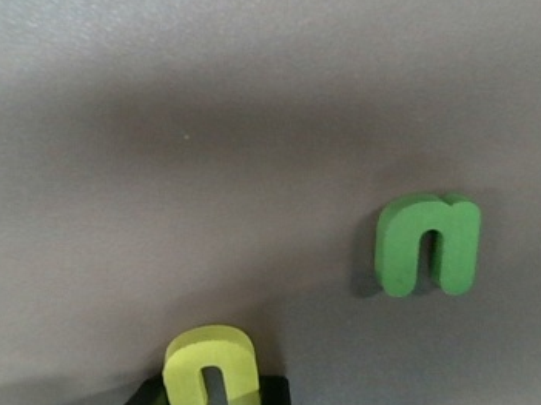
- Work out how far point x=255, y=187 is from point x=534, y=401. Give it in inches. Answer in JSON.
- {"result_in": 4.0}
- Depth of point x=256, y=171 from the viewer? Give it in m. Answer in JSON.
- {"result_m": 0.142}
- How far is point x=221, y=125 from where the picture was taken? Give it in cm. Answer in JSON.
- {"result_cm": 13.8}
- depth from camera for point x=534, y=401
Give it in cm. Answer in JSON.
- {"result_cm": 17.2}
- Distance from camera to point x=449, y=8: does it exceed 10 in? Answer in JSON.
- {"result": false}
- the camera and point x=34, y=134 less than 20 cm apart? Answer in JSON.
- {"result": true}
